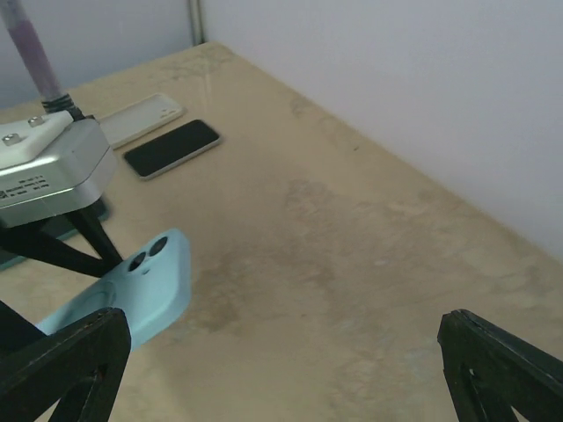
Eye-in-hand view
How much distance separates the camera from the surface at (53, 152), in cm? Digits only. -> 12.8
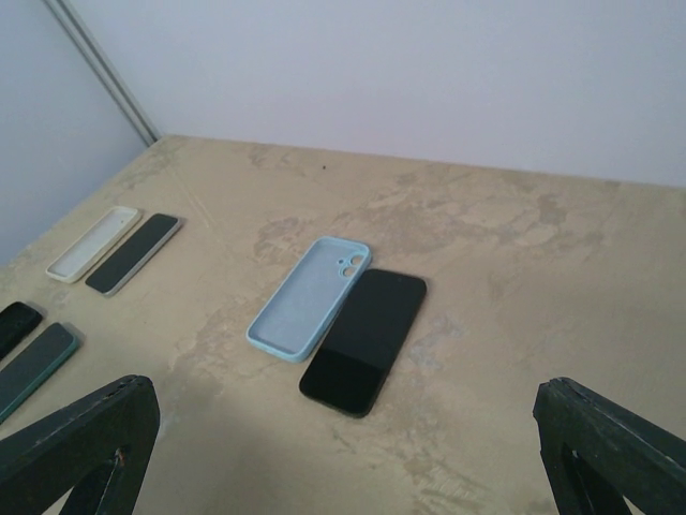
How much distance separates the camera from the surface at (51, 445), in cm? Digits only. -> 6.4
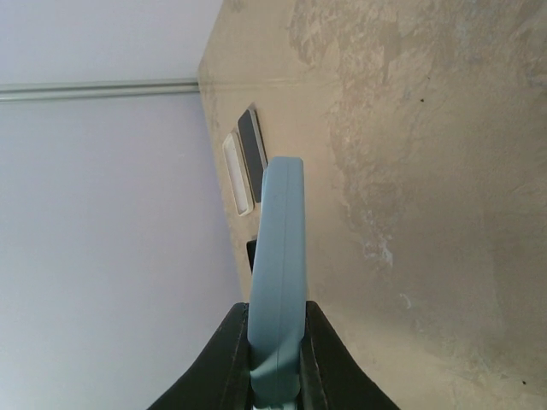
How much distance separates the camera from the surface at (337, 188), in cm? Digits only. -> 36.1
